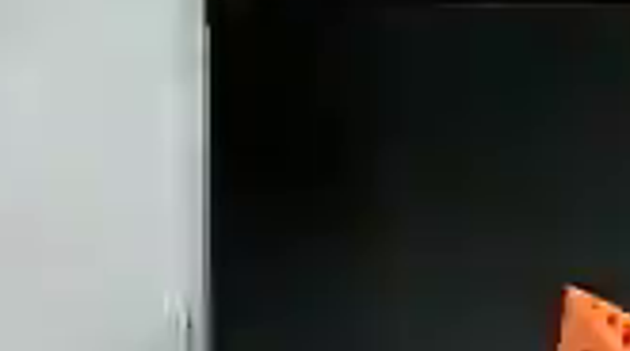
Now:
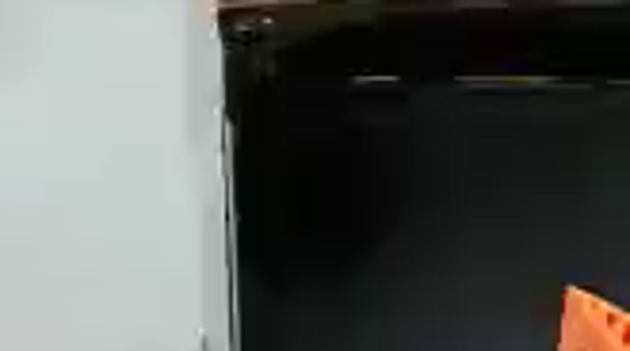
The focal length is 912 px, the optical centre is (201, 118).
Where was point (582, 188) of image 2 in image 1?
[515, 108]
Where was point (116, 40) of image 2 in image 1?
[118, 27]
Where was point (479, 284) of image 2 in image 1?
[425, 197]
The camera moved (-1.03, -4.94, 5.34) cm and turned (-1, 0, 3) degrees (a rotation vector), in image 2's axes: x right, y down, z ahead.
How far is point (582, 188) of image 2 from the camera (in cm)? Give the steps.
Match in image 1: (515, 108)
Lens distortion: small
Corrected for the turn = (515, 108) rotated by (1, 0, -3) degrees = (514, 76)
Disparity in y = 76 - 188 = -112 px
Pixels from centre = 76 - 118 = -42 px
Depth = (focal length · move down - pixels from centre · move ahead) / disparity = (912 · (-4.94) - (-42) · 5.34) / (-112) = (-4505.28 - (-224.28)) / (-112) = -4281 / (-112) = 38.2 cm
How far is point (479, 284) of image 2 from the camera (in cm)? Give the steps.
Match in image 1: (425, 197)
Lens distortion: small
Corrected for the turn = (425, 197) rotated by (1, 0, -3) degrees = (428, 169)
Disparity in y = 169 - 284 = -115 px
Pixels from centre = 169 - 118 = 51 px
Depth = (focal length · move down - pixels from centre · move ahead) / disparity = (912 · (-4.94) - 51 · 5.34) / (-115) = (-4505.28 - 272.34) / (-115) = -4777.62 / (-115) = 41.5 cm
